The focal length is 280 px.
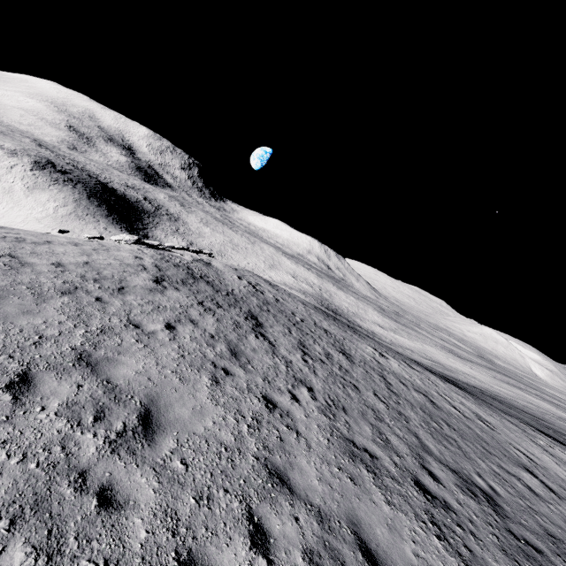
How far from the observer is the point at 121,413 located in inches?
183

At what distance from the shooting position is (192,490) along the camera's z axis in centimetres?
399

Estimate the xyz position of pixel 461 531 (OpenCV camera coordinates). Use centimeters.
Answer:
(371, 516, 589)

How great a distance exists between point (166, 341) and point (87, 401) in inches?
116

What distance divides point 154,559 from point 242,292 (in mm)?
14324

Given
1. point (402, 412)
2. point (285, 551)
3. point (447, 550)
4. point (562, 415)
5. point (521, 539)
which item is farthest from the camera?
point (562, 415)

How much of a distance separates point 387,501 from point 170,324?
6957mm

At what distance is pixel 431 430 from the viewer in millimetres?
10406

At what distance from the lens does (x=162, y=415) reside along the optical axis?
5020 millimetres

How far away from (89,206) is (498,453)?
264ft

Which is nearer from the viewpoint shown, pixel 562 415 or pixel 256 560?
pixel 256 560

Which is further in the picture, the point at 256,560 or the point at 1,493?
the point at 256,560

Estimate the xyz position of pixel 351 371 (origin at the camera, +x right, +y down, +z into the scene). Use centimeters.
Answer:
(302, 391, 1246)

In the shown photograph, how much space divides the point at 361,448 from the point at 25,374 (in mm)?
7072

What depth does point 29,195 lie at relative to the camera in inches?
2307

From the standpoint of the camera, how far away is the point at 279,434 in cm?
604

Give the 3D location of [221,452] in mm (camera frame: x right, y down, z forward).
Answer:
(-1056, 2910, 4863)

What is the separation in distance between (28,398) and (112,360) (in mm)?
1668

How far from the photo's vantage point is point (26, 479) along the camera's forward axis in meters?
3.20

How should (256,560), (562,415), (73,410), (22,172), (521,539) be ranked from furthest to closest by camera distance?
1. (22,172)
2. (562,415)
3. (521,539)
4. (73,410)
5. (256,560)

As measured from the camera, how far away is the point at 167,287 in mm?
11516

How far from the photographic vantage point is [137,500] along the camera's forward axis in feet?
11.6

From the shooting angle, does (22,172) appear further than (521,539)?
Yes
